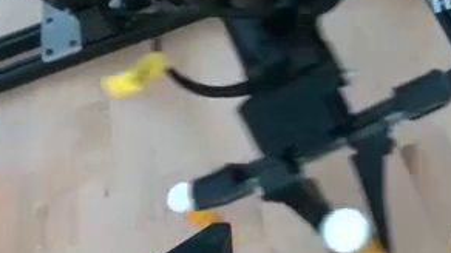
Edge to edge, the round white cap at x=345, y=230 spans 1.1 in.
